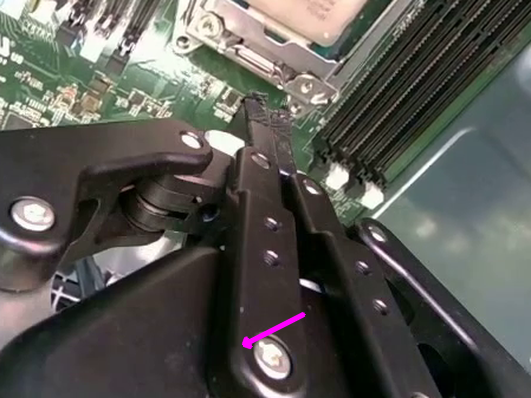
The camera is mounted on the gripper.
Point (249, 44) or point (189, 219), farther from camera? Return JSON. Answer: {"estimate": "point (249, 44)"}
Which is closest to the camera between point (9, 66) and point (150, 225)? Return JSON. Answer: {"estimate": "point (150, 225)"}
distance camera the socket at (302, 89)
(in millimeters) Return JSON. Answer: {"estimate_mm": 193}
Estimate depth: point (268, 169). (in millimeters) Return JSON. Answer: {"estimate_mm": 126}
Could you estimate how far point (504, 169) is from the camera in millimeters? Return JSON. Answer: {"estimate_mm": 183}
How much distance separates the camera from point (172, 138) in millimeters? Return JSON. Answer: {"estimate_mm": 110}
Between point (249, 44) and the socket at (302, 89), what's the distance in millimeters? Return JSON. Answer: {"estimate_mm": 29}
